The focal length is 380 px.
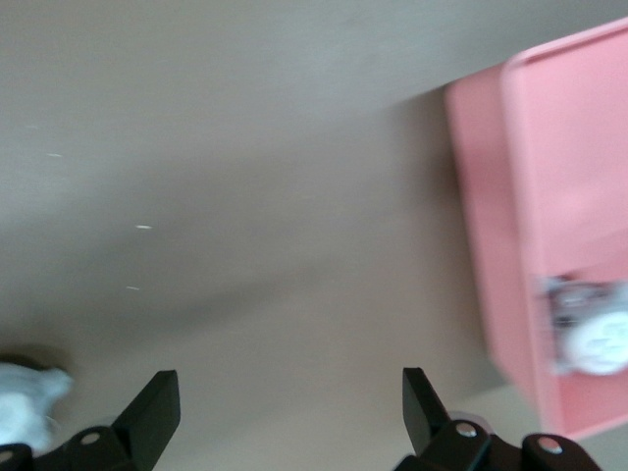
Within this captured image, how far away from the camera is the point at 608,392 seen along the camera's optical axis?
35.3 centimetres

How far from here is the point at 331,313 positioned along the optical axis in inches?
14.52

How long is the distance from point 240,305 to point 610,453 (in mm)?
498

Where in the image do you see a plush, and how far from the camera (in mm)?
(594, 334), 340 mm

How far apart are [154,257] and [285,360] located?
159mm

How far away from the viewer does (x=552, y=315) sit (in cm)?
36.5

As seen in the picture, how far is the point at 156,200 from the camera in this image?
0.317 m

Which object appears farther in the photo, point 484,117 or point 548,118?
point 548,118

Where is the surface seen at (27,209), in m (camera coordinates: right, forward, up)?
(-0.235, 0.306, 0.022)

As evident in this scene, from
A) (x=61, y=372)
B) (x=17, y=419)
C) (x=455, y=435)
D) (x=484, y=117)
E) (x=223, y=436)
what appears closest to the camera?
(x=455, y=435)

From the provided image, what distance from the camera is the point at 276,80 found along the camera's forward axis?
0.991 feet

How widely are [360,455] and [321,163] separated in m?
0.329

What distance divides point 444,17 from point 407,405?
29.9 centimetres

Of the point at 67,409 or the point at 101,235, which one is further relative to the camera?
the point at 67,409

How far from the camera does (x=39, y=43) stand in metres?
0.274

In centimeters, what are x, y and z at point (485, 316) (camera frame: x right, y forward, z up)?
(17.4, 39.0, -8.2)

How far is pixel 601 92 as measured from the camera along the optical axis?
338mm

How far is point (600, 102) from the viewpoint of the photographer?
340 millimetres
